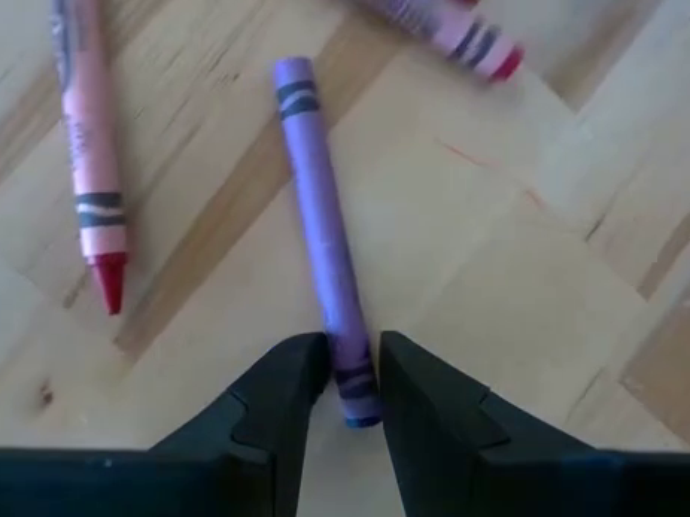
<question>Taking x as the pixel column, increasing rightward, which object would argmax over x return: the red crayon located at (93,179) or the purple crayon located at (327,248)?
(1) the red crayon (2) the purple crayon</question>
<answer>(2) the purple crayon</answer>
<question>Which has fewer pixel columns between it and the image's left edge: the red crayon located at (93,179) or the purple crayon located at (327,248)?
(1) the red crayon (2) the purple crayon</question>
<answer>(1) the red crayon</answer>
